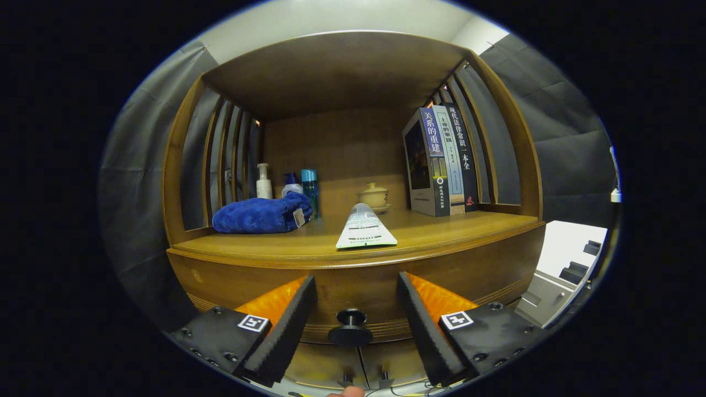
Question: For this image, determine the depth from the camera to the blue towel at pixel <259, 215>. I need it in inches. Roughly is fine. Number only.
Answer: 11

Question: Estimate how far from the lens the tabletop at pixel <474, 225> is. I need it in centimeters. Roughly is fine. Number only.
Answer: 20

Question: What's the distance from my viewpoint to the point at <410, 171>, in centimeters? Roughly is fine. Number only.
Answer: 43

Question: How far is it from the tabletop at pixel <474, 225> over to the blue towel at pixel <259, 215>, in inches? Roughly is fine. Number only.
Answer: 13

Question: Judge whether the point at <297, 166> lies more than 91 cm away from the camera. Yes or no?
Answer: no

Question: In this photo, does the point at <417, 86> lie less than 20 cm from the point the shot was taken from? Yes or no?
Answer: no

